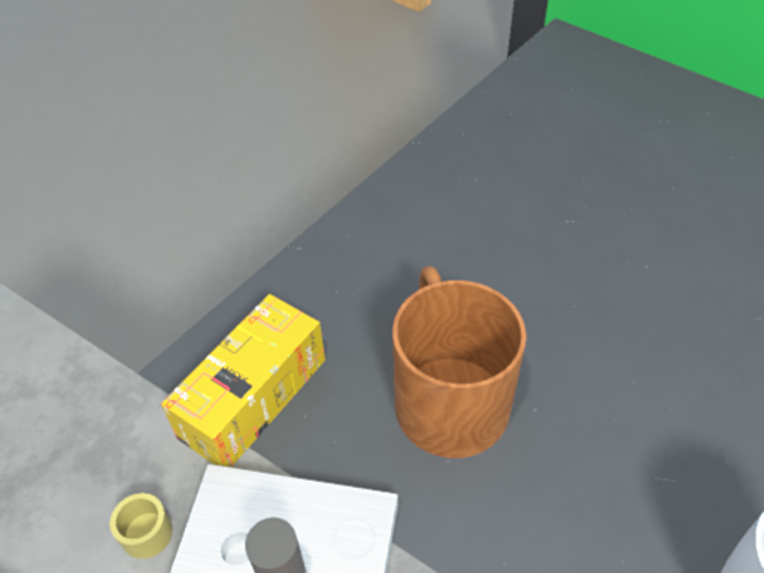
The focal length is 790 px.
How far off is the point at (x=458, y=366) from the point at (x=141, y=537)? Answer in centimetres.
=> 24.9 cm
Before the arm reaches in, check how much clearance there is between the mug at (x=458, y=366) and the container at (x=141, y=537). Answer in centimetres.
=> 16.6 cm
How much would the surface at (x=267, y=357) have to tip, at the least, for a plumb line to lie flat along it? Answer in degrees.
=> 90 deg
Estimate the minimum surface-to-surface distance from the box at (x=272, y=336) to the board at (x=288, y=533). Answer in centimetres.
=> 0.3 cm
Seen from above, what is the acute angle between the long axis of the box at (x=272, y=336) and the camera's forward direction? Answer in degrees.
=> 36 deg
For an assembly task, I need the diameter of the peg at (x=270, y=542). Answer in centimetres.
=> 2.9 cm
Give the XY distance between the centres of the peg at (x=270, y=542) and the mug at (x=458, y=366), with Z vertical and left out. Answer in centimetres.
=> 17.0 cm
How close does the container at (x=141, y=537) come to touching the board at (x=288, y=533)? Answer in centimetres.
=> 1.3 cm
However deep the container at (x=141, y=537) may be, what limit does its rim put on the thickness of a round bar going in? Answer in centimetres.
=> 2.7 cm
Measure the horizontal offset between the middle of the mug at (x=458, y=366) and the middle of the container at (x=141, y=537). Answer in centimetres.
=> 22.5 cm
